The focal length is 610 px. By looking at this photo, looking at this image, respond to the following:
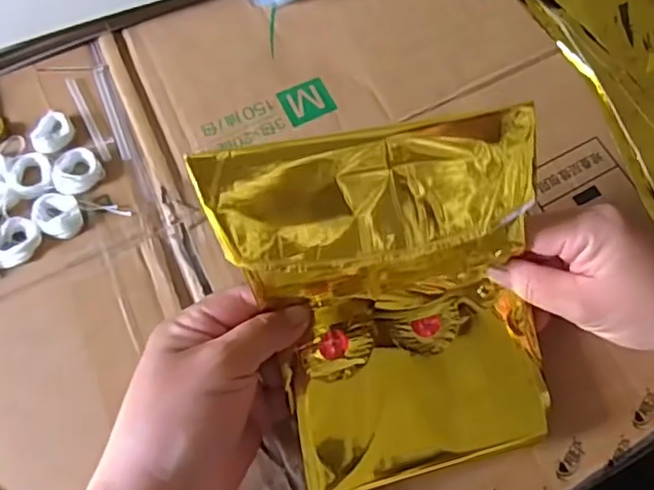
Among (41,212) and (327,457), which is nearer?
(327,457)

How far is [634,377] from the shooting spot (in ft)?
1.110

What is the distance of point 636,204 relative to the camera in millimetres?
374

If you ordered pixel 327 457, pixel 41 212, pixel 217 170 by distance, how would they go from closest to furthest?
1. pixel 217 170
2. pixel 327 457
3. pixel 41 212

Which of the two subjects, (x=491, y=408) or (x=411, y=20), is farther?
(x=411, y=20)

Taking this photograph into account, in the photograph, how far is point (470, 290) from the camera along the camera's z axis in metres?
0.343

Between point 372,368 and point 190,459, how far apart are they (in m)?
0.093

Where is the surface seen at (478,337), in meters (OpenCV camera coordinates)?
(0.085, 0.051, 0.334)

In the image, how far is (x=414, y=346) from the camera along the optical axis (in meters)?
0.335

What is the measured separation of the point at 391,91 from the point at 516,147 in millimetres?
189

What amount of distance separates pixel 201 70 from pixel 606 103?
0.295 metres

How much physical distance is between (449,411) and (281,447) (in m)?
0.097

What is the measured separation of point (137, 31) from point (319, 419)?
332 mm

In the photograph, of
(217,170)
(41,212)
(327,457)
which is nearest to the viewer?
(217,170)

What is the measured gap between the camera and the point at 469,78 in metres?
0.422

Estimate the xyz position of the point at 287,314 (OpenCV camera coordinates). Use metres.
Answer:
(-0.017, 0.036, 0.342)

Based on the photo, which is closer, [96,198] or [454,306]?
[454,306]

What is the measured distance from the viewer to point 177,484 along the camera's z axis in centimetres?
29.4

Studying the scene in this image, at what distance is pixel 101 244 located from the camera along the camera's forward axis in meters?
0.421

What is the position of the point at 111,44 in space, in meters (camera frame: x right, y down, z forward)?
(-0.157, -0.153, 0.491)

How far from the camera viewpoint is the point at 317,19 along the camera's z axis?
1.540 ft

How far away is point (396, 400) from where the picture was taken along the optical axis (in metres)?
0.327

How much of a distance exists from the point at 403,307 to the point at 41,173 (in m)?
0.256
